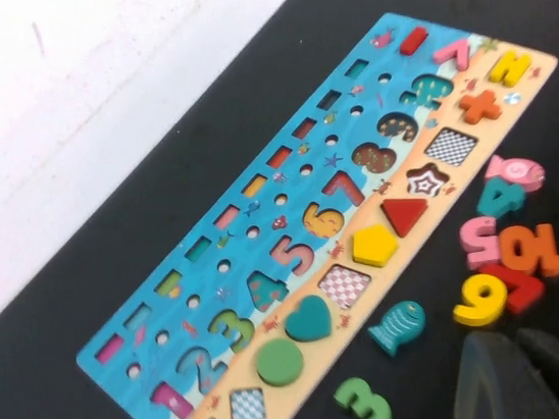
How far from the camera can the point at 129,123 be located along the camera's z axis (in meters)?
0.599

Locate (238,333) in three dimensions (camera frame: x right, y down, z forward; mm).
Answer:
(-31, 95, 468)

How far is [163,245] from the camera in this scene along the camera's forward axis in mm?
544

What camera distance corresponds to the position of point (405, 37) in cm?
61.8

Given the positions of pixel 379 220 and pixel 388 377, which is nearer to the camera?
pixel 388 377

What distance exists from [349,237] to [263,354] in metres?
0.115

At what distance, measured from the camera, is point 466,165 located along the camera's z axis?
1.653 ft

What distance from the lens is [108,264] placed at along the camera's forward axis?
1.805ft

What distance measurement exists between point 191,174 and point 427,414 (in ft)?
1.002

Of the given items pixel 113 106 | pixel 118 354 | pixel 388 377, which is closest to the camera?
pixel 388 377

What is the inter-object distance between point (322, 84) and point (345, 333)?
0.268m

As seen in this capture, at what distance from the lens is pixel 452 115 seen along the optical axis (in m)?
0.540

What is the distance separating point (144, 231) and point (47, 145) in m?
0.112

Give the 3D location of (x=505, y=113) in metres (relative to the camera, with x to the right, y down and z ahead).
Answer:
(0.189, -0.080, 0.527)

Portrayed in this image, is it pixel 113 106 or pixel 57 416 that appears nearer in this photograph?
pixel 57 416

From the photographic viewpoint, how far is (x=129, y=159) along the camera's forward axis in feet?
2.017

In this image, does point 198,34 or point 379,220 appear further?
point 198,34

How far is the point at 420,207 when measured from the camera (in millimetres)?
488

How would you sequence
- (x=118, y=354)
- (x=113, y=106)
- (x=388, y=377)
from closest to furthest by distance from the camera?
1. (x=388, y=377)
2. (x=118, y=354)
3. (x=113, y=106)

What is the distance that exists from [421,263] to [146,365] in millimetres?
224

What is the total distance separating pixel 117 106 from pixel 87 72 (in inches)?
1.83

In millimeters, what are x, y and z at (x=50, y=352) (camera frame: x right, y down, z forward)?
(-190, 119, 515)

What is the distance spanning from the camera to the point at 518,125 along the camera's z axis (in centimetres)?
51.9
